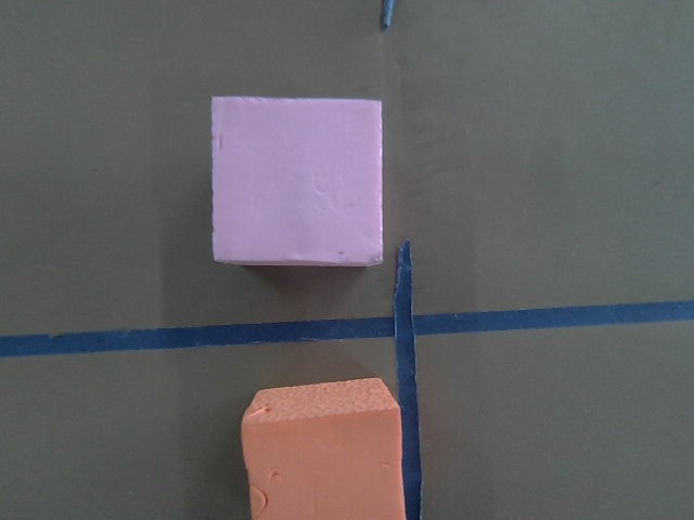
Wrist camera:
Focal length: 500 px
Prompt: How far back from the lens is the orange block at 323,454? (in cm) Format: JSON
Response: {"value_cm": 19.4}

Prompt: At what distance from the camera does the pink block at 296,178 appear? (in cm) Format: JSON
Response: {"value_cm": 20.0}

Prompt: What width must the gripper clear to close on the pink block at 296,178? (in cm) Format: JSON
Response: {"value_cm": 6.7}

